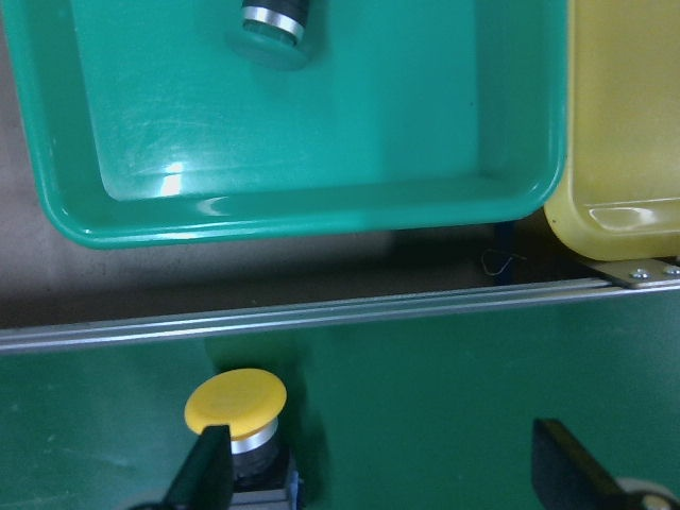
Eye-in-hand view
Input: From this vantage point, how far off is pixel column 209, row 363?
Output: 21.1 cm
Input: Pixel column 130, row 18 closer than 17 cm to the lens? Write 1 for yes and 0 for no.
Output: 0
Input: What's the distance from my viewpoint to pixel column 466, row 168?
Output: 25.5 cm
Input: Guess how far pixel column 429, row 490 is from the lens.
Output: 22.6 cm
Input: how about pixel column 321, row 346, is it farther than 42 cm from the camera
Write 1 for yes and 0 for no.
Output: 0
